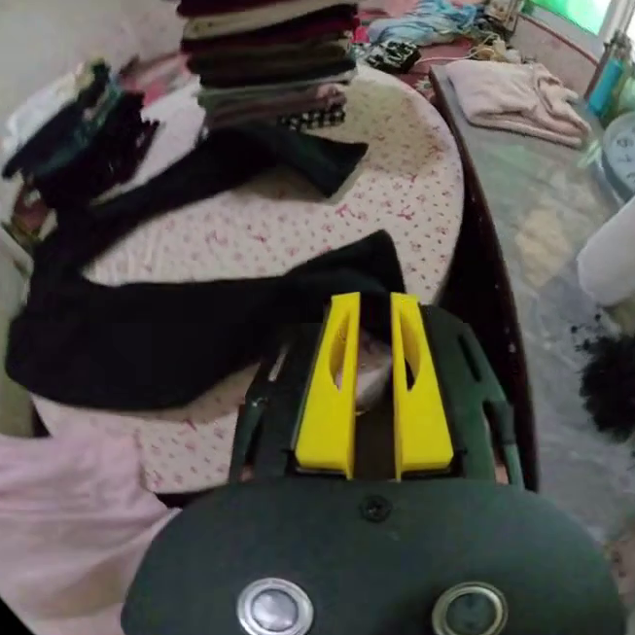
Looking through the camera, the spot at [529, 208] is about 12.9 in away.
The z-distance from the camera to the spot at [320, 215] is 17.1 in.
Looking through the camera, the spot at [342, 191] is about 17.5 in away.
The spot at [600, 286] appears at a camera distance of 9.4 in.
Comparing how far the spot at [226, 346] and the spot at [229, 146] are from the camera, the farther is the spot at [229, 146].
